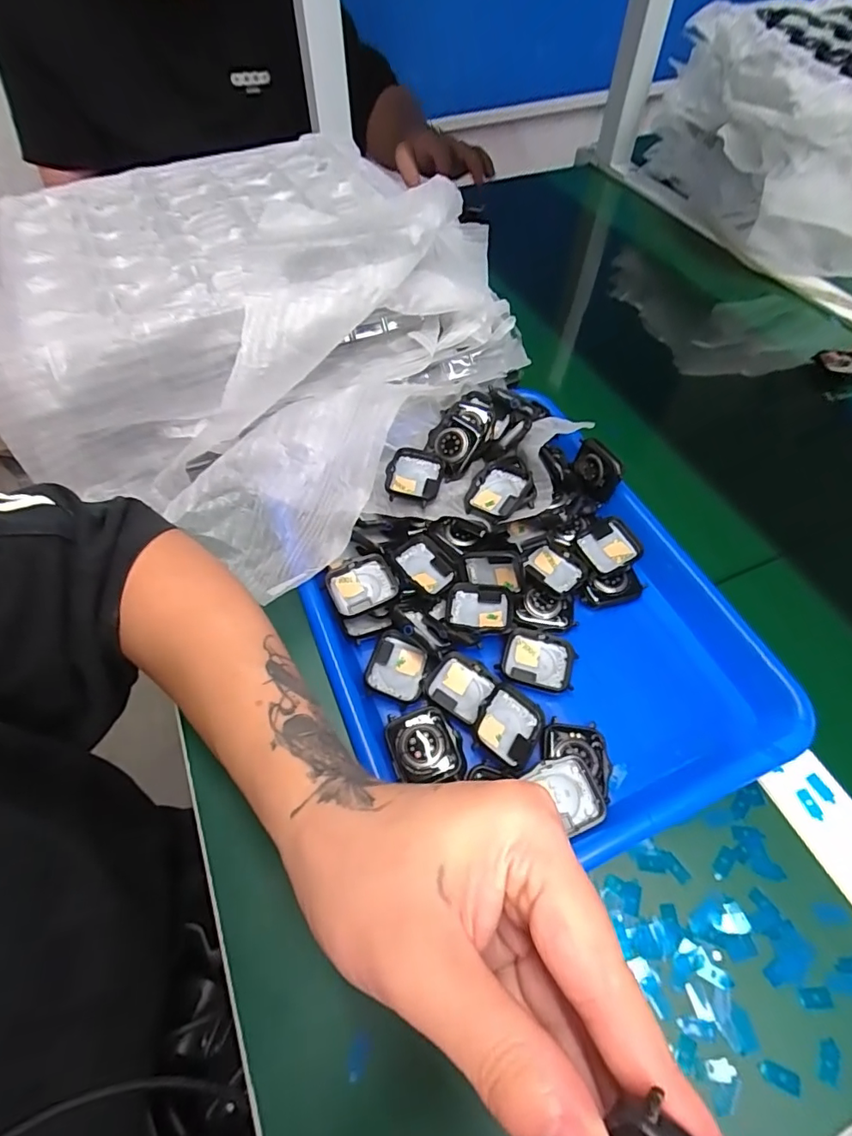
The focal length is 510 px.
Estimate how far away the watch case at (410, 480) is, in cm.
36.8
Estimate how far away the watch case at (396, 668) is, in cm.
32.9
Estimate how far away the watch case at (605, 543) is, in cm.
36.5
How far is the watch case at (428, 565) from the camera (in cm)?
35.6
